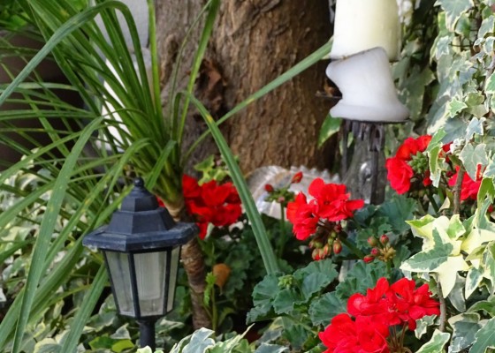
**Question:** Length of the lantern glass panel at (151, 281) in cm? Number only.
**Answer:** 6.8

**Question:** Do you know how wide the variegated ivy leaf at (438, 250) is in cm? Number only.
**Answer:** 6.7

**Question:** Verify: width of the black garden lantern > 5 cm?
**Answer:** Yes.

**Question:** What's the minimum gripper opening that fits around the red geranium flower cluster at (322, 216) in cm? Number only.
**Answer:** 8.2

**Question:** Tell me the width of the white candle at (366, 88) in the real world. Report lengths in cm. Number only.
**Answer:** 8.6

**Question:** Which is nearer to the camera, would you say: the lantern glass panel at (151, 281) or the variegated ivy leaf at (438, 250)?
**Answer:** variegated ivy leaf

